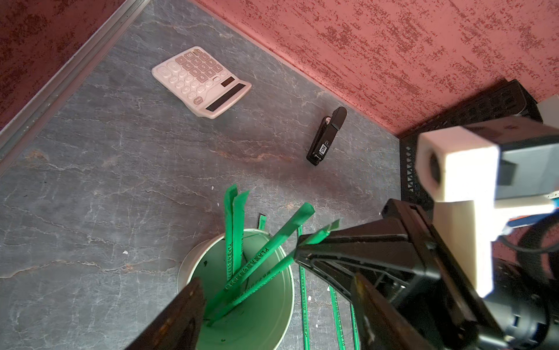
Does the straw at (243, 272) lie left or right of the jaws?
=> left
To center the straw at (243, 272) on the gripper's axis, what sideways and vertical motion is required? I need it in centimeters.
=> left by 3.7 cm / down by 9.8 cm
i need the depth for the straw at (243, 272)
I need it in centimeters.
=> 21.3 cm
